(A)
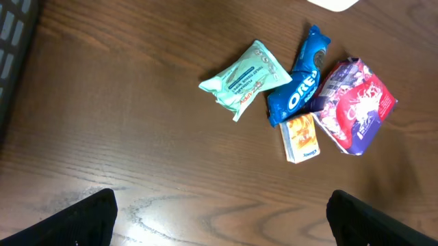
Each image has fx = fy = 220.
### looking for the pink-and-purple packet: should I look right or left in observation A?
right

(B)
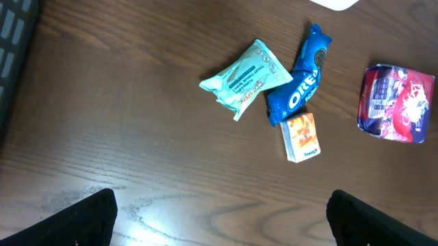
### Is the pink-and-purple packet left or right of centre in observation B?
right

